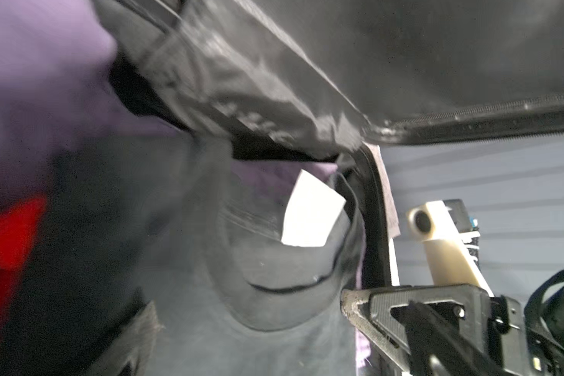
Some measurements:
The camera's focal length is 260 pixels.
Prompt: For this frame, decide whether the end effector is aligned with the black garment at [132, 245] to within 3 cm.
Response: No

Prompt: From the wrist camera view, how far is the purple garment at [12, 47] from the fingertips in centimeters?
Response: roughly 11.6 cm

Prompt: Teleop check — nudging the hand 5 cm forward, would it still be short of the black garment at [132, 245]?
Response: No

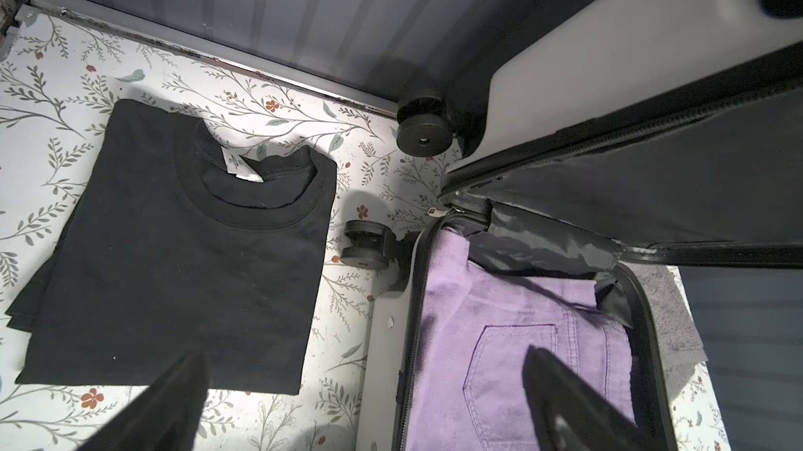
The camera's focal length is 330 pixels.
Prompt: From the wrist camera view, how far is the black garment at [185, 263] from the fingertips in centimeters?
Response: roughly 27.7 cm

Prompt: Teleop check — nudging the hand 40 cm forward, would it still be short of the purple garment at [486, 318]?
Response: No

